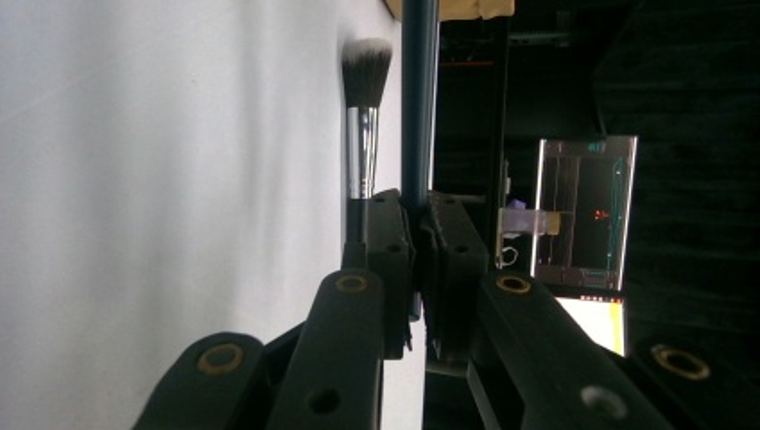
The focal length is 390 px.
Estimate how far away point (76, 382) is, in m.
0.077
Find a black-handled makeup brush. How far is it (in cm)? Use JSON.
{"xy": [368, 52], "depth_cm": 18.5}
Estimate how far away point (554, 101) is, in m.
1.685
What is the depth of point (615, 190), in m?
1.711
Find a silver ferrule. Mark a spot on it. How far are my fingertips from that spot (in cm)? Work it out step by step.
Where the fingertips would meet: pixel (410, 237), depth ~ 11.2 cm
Silver ferrule: pixel (359, 115), depth ~ 19.1 cm
Ahead = object depth - fingertip depth = 19.1 - 11.2 = 7.9 cm
Right of the fingertips ~ -1.9 cm
Down from the fingertips ~ -5.5 cm
Straight-line distance = sqrt(ahead**2 + right**2 + down**2) = sqrt(7.9**2 + (-1.9)**2 + (-5.5)**2) = 9.8 cm
